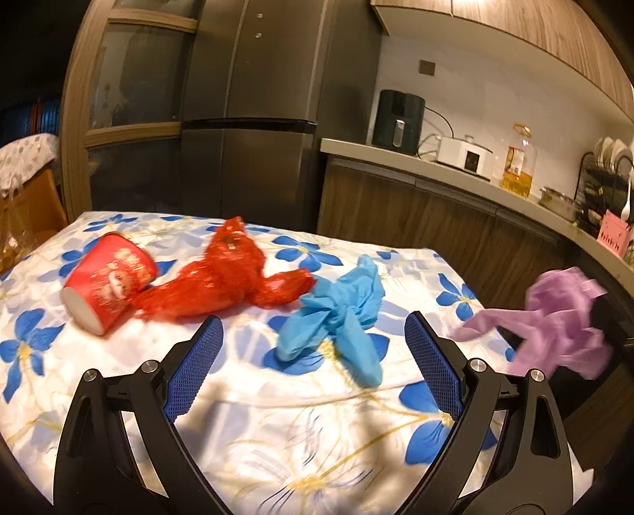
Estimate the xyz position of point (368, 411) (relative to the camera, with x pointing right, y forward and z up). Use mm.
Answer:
(36, 132, -106)

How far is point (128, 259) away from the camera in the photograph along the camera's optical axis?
0.531ft

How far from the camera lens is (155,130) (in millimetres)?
852

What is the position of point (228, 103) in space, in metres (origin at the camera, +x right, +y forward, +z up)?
(-0.326, 0.751, 0.567)

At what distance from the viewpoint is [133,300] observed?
0.518 ft

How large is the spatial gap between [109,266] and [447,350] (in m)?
0.23

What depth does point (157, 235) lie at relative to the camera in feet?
0.98

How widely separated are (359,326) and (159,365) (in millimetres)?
140

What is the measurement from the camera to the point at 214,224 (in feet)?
1.20

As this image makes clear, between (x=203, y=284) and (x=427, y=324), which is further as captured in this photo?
(x=203, y=284)

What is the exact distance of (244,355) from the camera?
0.530 ft

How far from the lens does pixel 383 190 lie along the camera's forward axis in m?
0.76

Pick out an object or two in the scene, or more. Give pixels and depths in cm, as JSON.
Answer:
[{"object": "flowered tablecloth", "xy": [246, 400], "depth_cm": 12.9}, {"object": "tipped red paper cup", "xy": [109, 283], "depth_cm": 13.5}, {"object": "crumpled red plastic bag", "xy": [230, 277], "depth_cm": 18.0}, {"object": "blue plastic bag", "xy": [337, 313], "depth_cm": 18.0}]

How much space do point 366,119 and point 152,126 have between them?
42.21 inches

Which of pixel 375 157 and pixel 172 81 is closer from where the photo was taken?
pixel 375 157

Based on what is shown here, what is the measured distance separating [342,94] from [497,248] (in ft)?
2.61

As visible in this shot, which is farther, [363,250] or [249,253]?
[363,250]

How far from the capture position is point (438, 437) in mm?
111
